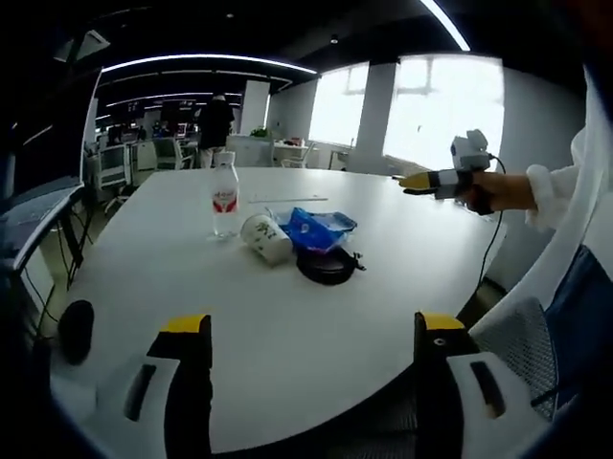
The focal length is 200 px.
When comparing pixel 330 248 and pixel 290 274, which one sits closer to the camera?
pixel 290 274

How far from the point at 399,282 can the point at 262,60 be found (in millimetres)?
4794

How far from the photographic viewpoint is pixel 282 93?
535.7 cm

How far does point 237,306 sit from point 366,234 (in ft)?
1.22

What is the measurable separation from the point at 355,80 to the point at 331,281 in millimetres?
4061

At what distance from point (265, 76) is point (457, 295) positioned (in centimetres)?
615.3

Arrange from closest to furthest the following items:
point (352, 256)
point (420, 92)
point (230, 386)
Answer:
point (230, 386) → point (352, 256) → point (420, 92)

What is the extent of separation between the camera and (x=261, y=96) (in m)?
4.90

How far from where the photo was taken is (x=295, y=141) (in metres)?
3.80

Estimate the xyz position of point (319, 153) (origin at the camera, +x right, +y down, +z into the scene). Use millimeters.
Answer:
(141, -1513, 3952)

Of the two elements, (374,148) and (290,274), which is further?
(374,148)

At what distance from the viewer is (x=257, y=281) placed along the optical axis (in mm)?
300

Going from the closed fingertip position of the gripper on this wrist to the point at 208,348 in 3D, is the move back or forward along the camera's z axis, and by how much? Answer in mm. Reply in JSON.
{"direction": "back", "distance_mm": 52}

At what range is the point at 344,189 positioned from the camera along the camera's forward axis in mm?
931

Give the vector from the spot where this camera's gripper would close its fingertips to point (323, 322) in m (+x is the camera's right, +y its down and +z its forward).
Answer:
(0.017, 0.077, 0.123)

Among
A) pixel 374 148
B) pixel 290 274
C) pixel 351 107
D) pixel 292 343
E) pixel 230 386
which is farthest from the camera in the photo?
pixel 351 107

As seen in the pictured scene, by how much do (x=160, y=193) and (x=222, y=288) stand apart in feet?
1.81

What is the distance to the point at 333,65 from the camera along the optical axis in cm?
328.9

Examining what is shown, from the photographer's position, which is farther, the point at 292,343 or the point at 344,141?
the point at 344,141

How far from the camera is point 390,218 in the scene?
66.6 centimetres

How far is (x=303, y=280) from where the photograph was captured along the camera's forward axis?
32.1 cm

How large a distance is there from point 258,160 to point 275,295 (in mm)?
1631

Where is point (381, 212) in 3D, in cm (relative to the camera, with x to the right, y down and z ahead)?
(25.2, -5.3, 70.7)

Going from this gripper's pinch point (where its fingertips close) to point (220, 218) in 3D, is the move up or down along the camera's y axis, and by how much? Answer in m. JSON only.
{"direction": "up", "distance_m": 0.067}

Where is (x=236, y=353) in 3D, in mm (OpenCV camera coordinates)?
(-85, 141, 182)

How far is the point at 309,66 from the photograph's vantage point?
11.786ft

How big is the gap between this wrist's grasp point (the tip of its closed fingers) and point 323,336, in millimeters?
135
